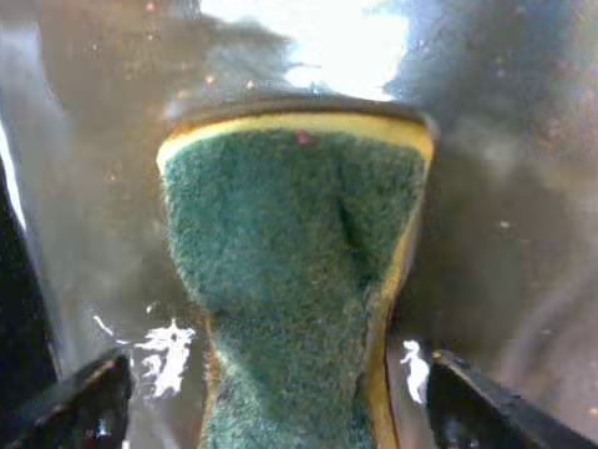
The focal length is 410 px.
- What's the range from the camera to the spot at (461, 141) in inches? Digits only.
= 3.6
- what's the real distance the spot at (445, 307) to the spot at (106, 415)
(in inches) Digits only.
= 3.2
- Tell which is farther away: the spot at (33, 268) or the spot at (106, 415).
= spot at (33, 268)
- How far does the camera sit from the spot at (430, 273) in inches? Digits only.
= 3.9
